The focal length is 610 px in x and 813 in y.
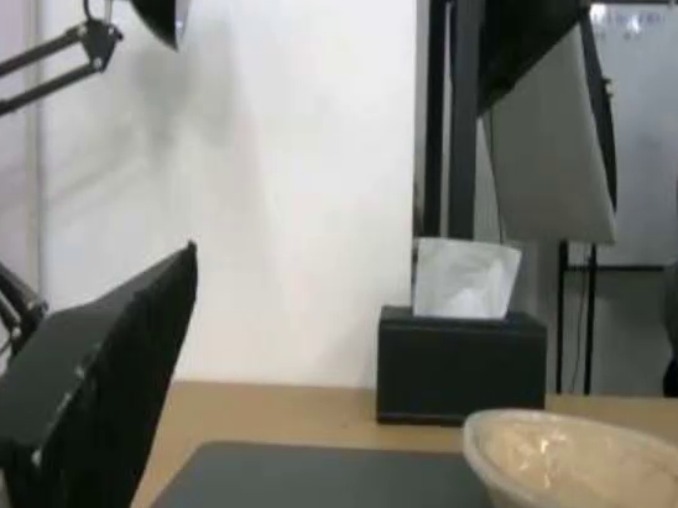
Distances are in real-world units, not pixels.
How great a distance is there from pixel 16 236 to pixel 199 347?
27.9cm

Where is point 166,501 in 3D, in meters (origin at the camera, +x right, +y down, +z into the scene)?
(-0.147, 0.160, 0.522)

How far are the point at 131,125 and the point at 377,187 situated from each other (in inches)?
14.20

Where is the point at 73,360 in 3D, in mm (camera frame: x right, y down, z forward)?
(-39, 12, 91)

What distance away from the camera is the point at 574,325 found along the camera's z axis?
291.2cm

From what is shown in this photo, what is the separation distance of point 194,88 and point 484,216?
2186 mm

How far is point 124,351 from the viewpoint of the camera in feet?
0.32

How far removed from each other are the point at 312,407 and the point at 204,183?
296 millimetres

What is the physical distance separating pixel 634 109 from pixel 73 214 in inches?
109.38

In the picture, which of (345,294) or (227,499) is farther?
(345,294)

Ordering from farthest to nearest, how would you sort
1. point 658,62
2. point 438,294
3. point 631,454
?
point 658,62 > point 438,294 > point 631,454

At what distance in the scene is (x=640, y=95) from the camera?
2.91m

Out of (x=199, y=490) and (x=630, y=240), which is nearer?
(x=199, y=490)

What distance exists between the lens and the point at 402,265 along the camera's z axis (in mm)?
880

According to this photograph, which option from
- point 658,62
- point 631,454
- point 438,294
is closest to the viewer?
point 631,454

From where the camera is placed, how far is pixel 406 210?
878 millimetres

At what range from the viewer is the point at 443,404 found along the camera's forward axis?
710 mm

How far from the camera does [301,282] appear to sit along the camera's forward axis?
888 mm

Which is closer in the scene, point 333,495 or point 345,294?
point 333,495

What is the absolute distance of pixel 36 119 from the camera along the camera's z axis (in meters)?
0.89

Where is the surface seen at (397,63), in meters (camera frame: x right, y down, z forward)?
(0.086, -0.204, 0.864)

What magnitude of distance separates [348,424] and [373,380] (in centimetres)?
17.0

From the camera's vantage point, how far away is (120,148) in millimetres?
896
